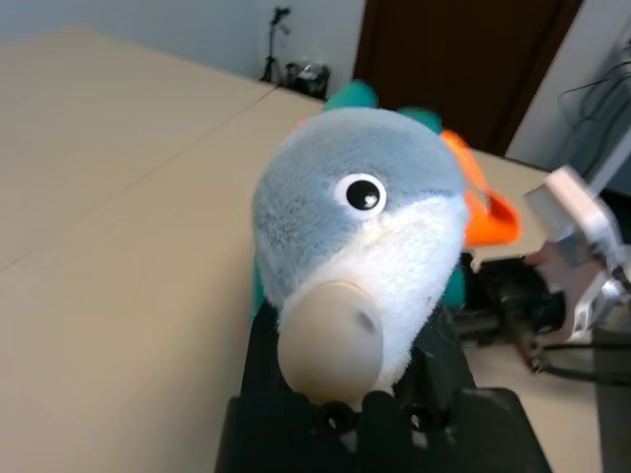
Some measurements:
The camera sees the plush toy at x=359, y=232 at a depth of 3in.
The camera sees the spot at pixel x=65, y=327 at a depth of 14in.
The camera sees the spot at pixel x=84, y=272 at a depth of 16in.
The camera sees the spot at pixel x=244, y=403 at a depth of 3in.
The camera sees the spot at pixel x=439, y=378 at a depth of 3in.
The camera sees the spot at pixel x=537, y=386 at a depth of 15in.
